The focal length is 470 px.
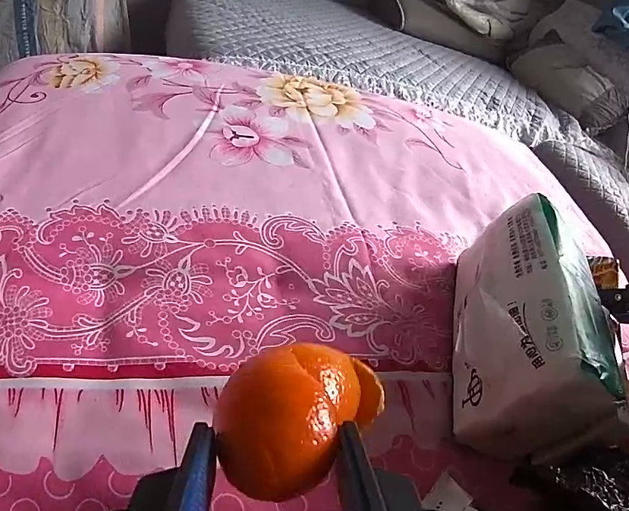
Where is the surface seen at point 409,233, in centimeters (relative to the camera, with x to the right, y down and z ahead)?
(7.4, -1.8, 36.1)

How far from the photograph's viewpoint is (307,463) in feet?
0.351

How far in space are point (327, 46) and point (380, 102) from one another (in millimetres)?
678

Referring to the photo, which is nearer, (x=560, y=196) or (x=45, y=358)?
(x=45, y=358)

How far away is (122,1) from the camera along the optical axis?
118.3cm

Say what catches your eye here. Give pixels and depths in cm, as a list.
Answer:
- black bag (626,506): 15.6 cm
- pink bedspread (141,187): 31.4 cm
- orange peel (289,421): 10.9 cm

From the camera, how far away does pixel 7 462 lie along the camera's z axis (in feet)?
0.515

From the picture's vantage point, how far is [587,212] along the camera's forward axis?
1053 millimetres

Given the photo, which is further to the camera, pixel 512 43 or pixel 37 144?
pixel 512 43

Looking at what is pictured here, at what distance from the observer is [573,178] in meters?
1.097

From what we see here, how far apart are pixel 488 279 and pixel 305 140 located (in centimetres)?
22.6

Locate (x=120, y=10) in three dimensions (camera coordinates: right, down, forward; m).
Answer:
(-0.567, -0.772, 1.199)

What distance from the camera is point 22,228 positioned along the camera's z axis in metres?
0.256

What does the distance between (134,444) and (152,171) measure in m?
0.211

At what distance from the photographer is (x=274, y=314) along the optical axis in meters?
0.266

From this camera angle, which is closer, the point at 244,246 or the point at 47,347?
the point at 47,347

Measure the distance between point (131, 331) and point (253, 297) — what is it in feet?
0.246

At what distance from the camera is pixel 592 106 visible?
144.2 cm
